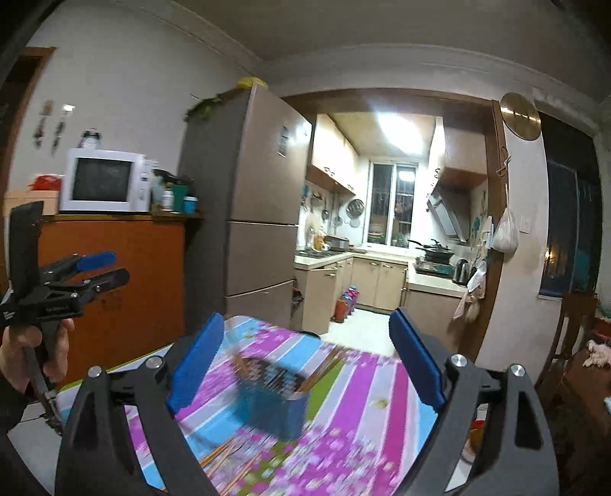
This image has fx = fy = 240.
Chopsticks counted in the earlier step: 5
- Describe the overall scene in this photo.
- A gripper is held over a table with a colorful striped and floral cover, where a blue basket and some thin sticks lie. Behind it are a tall refrigerator, a cabinet with a microwave on top, and a doorway into a lit kitchen. Another hand-held gripper is visible at the left edge.
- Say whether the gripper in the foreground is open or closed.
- The gripper is open, with its two blue-padded fingers spread apart.
- Where along the depth axis is the blue utensil holder at (273, 404), counting from the camera? No need to be exact.
- About 328 millimeters
- Tell me how far into the scene the surface at (275, 115) sits, measured from the camera. No need to be exact.
- About 1086 millimeters
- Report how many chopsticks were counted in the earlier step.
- 5 chopsticks
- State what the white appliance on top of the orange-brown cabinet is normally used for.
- Heating food
- What distance is there between the blue utensil holder at (273, 404) and the surface at (327, 422)? No need to be exact.
- About 165 millimeters
- Distance between the surface at (304, 331) and the surface at (275, 115) please
No need to be exact.
- About 1590 millimeters
